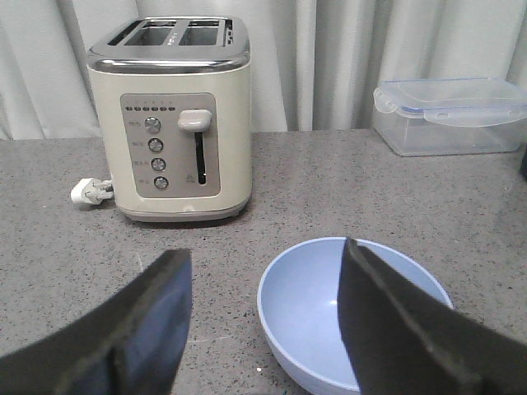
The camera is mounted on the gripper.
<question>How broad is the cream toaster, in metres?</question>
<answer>0.139</answer>
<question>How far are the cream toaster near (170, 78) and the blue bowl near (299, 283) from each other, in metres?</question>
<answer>0.205</answer>
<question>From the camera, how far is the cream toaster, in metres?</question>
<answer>0.349</answer>
